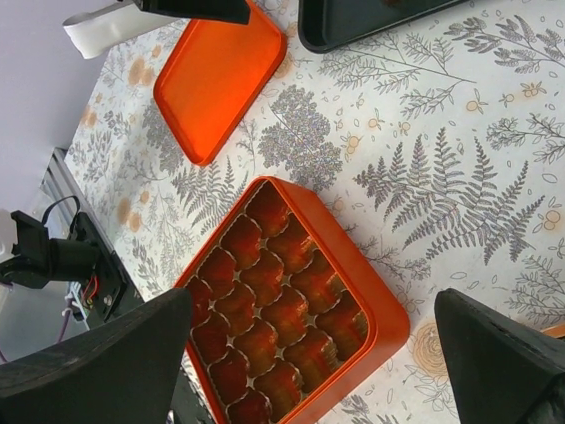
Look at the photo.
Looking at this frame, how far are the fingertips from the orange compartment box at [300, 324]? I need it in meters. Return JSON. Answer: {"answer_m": 0.222}
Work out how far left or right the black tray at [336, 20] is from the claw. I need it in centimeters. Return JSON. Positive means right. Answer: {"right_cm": 2.2}
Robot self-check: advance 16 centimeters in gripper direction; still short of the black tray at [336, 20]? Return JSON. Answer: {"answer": true}
